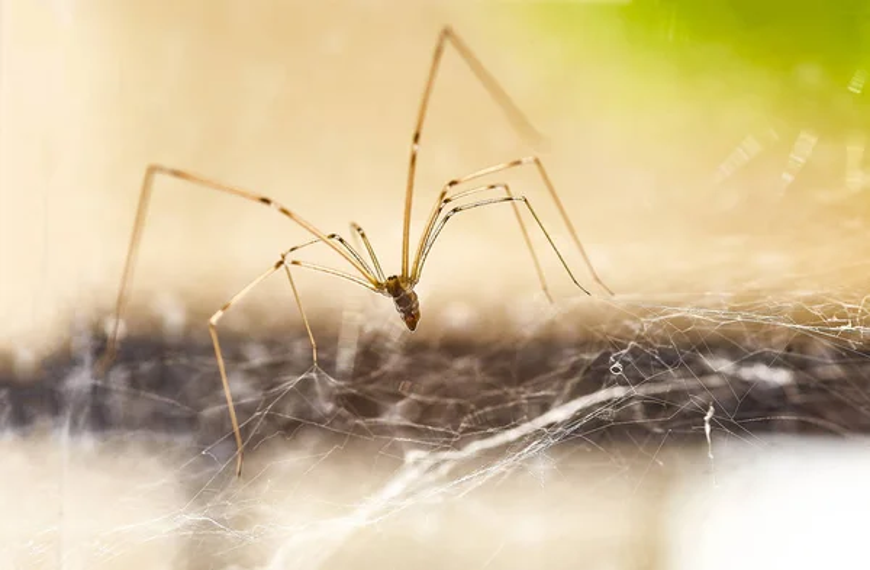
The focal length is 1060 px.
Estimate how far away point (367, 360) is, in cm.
12.7
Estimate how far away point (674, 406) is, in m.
0.11
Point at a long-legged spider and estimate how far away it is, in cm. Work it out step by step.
Position in the image: (350, 254)
Edge pixels: (110, 332), (541, 163)
Span in pixels = √((541 - 110)² + (332 - 163)²) = 463 px
Physical span ≈ 5.5 cm
Depth = focal length · physical span / span in pixels = 1060 · 5.5 / 463 = 12.6 cm
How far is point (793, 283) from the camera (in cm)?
11.8
